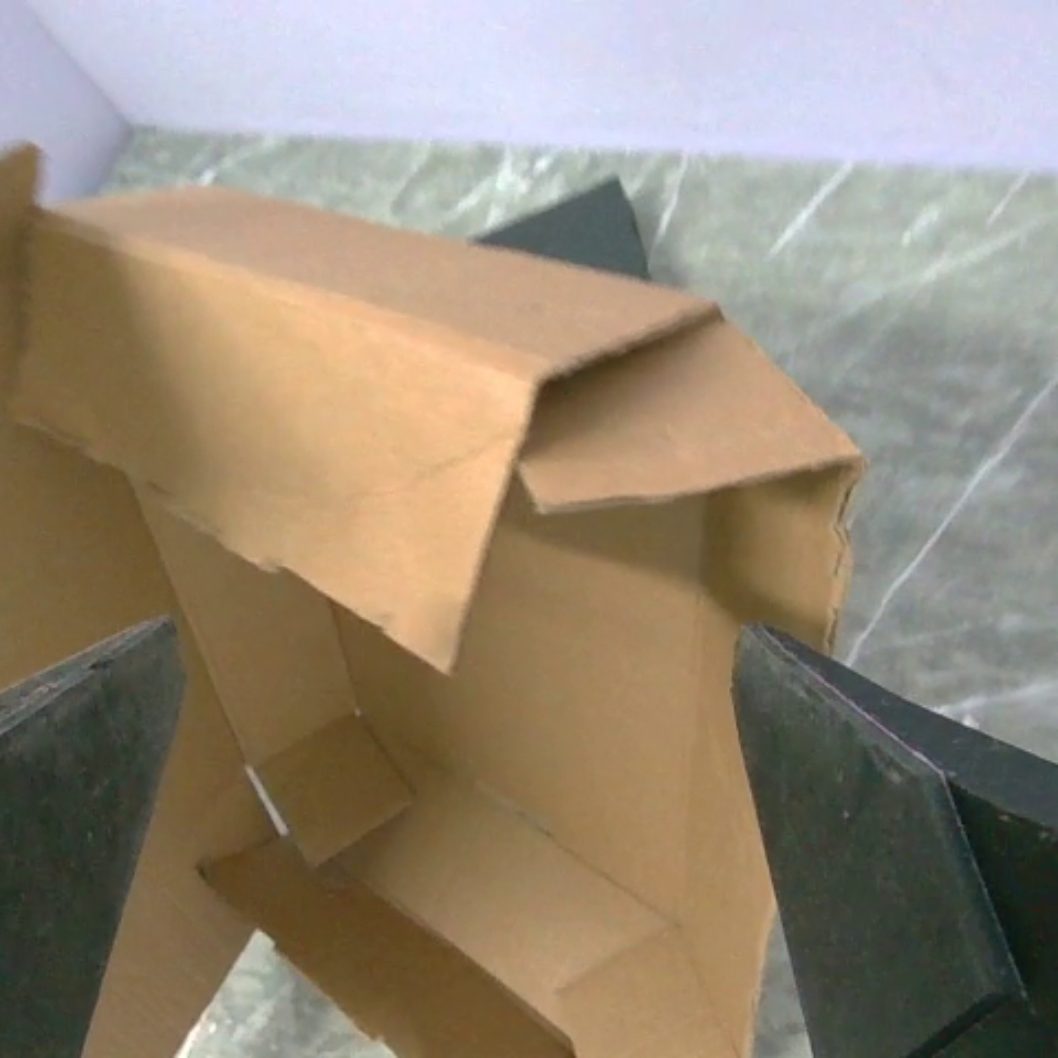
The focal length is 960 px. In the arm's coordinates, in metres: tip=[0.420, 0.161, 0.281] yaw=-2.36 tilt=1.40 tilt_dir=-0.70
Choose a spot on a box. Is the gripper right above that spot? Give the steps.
Box: pixel (459, 479)
Where the gripper would land: (790, 884)
Gap right in the picture ≈ -0.005 m
Gap up in the picture ≈ 0.037 m
Picture right, in the arm's axes = (cos(yaw), sin(yaw)) = (cos(-2.36), sin(-2.36)) = (-0.710, -0.704)
Picture up, in the arm's axes = (-sin(yaw), cos(yaw)) = (0.704, -0.710)
Move = gap right × picture right + gap up × picture up = -0.005 × (-0.710, -0.704) + 0.037 × (0.704, -0.710) = (0.030, -0.023) m
New position = tip + move = (0.420, 0.161) + (0.030, -0.023) = (0.450, 0.138) m
Length of the move = √(0.030² + (-0.023)²) = 0.038 m
Lined up (within 0.02 m)? 0.038 ≥ 0.02, so no
